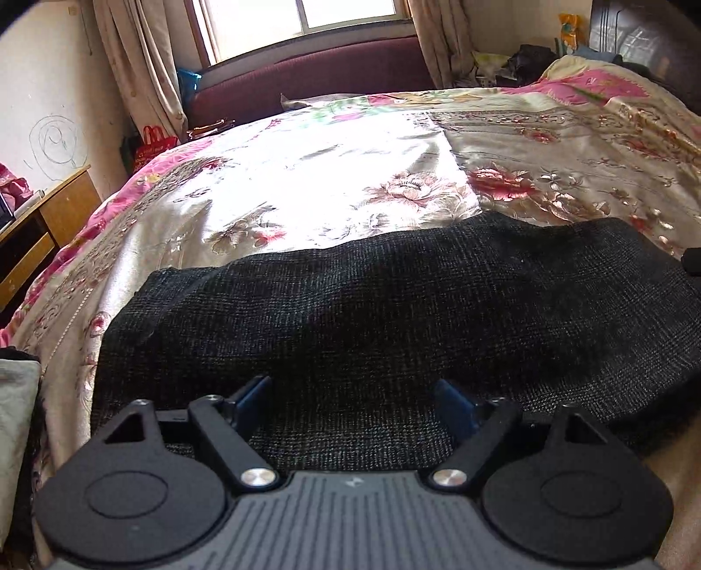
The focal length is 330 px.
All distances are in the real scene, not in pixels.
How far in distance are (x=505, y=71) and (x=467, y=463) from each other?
2.08m

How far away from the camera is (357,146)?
20.93 inches

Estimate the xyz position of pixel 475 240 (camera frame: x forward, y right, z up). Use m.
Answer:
(0.193, 0.076, 0.041)

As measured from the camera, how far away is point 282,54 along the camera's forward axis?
5.488 ft

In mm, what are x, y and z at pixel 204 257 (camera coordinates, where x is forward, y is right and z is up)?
(308, -152, 50)

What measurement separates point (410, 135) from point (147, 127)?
210.8 cm

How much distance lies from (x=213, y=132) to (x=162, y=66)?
29.40 inches

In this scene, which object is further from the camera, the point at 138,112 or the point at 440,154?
the point at 138,112

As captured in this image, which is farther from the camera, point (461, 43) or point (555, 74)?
point (461, 43)

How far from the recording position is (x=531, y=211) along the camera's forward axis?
298 millimetres

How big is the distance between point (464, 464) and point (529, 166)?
455mm

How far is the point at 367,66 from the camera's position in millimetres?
1658

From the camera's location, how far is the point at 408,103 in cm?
85.0

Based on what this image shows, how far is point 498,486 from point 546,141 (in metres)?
0.64

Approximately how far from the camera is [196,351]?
16.6 cm

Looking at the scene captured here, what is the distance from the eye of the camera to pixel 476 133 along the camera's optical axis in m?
0.52

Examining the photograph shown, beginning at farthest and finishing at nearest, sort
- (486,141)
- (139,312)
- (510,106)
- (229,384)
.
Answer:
1. (510,106)
2. (486,141)
3. (139,312)
4. (229,384)

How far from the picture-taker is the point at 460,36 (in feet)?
4.87

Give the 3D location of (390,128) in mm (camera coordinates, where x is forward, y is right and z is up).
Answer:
(590, 72, 357)

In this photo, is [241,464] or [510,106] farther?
[510,106]

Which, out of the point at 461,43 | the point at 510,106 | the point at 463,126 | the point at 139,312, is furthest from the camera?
the point at 461,43

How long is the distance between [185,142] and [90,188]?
2.948 feet

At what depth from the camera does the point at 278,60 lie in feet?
5.57
